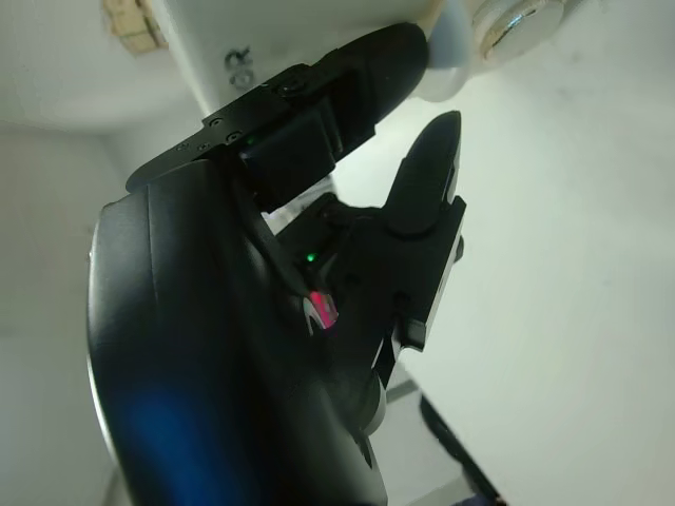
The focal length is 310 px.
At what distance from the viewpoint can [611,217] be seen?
0.16m

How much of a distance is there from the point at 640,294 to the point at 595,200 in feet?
0.18

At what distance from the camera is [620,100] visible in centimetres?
13.3

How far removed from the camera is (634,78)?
4.91 inches

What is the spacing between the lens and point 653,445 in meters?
0.18

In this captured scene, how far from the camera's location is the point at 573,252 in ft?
0.61

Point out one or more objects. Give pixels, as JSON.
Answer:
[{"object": "lever", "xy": [448, 47]}]

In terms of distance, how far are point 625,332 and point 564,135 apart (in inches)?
4.61

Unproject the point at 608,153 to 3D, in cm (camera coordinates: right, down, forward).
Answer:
(13.3, -4.4, 14.7)

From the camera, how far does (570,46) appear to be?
141mm

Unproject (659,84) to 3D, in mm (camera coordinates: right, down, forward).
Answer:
(130, -63, 118)

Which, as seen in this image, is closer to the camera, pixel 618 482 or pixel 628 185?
pixel 628 185

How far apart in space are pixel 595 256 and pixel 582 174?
1.91 inches

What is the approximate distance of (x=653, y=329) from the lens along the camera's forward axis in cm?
16.1

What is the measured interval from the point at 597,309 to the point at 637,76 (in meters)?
0.13

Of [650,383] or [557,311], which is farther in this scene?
[557,311]

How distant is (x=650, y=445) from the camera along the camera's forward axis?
184 mm

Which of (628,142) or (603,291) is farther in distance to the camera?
(603,291)
